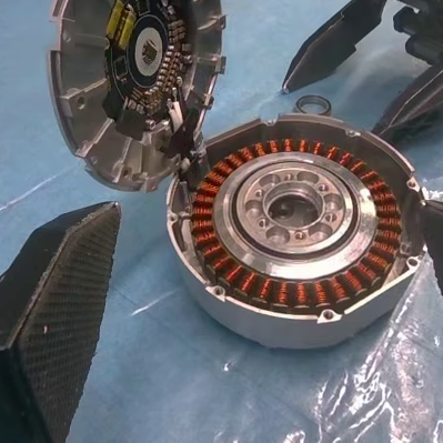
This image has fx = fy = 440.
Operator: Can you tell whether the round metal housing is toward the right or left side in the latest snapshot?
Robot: right
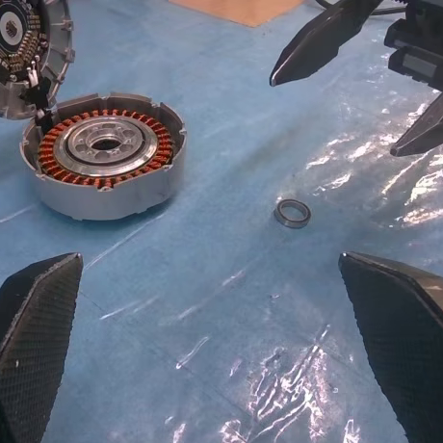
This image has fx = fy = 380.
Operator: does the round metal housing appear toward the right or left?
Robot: left
